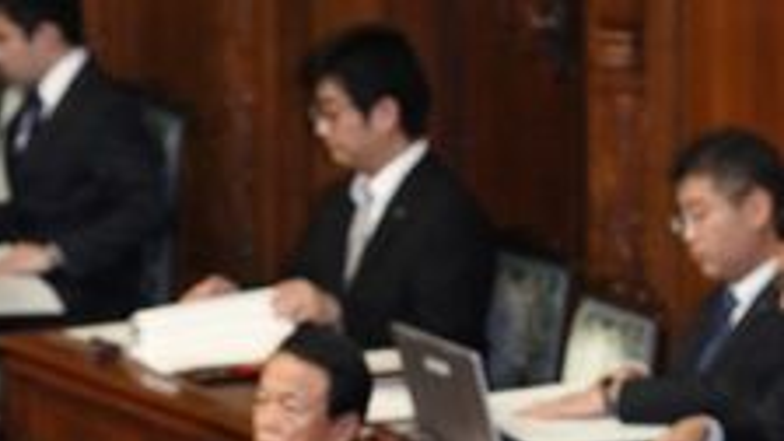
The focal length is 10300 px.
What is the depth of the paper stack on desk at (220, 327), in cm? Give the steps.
Edges: (127, 345), (292, 325)
Real size ≈ 34.3 cm
Apparent size = sqrt((292 - 127)^2 + (345 - 325)^2) = 166 px
Distance from the camera = focal length * real size / apparent size = 10300 * 34.3 / 166 = 2128.3 cm
